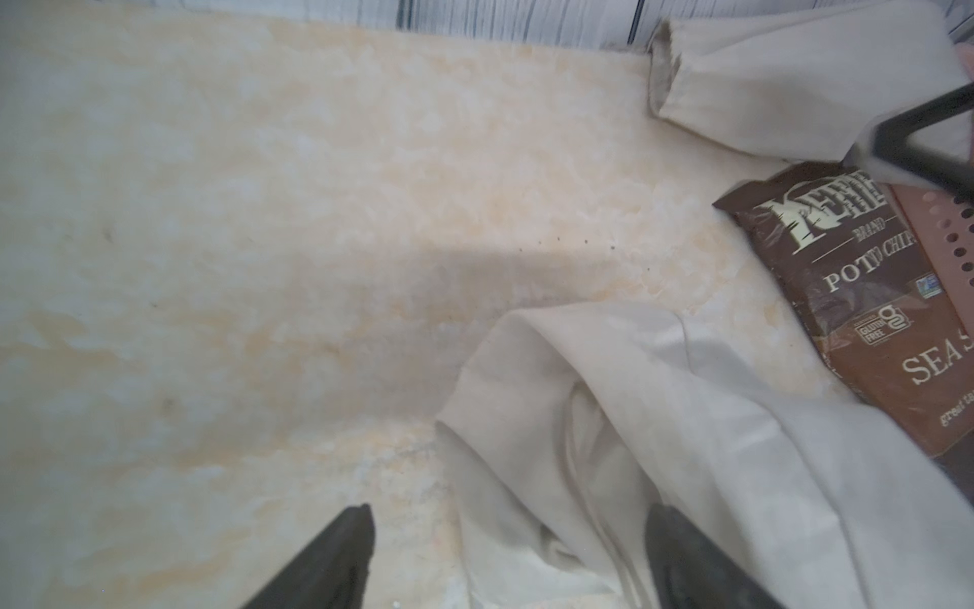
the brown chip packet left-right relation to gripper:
right
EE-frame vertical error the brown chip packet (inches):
up by 0.8
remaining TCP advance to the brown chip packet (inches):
8.2
